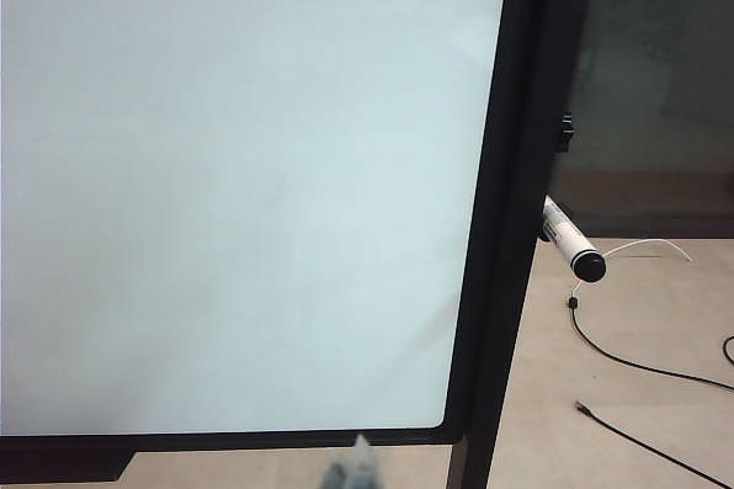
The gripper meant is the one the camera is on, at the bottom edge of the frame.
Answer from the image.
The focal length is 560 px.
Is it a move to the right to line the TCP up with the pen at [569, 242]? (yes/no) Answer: Yes
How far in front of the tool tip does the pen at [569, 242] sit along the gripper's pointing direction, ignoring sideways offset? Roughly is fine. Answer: Roughly 7 in ahead of the tips.
